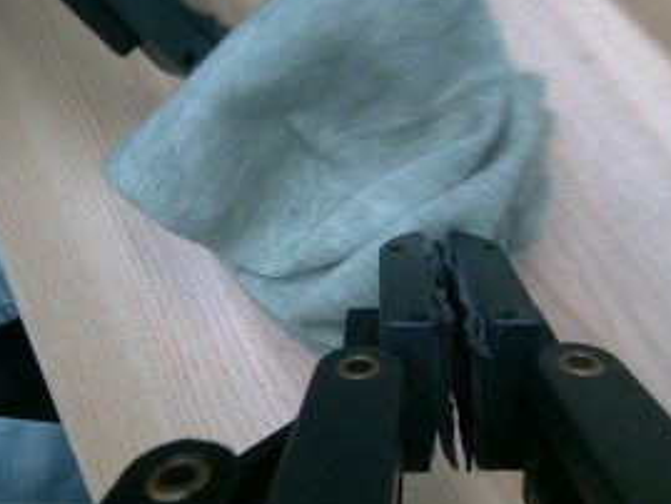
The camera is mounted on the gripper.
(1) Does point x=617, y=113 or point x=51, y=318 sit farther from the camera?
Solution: Point x=51, y=318.
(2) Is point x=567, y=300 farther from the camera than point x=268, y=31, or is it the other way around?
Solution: Point x=567, y=300.
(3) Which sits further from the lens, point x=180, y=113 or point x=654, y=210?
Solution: Point x=654, y=210.
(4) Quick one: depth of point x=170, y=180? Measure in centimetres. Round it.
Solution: Approx. 9cm.
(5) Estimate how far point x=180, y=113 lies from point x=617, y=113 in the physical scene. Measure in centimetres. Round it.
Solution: Approx. 10cm.
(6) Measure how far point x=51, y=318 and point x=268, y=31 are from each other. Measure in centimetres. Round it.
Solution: Approx. 10cm.
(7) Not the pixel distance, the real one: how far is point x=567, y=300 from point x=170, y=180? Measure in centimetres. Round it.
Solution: Approx. 9cm.
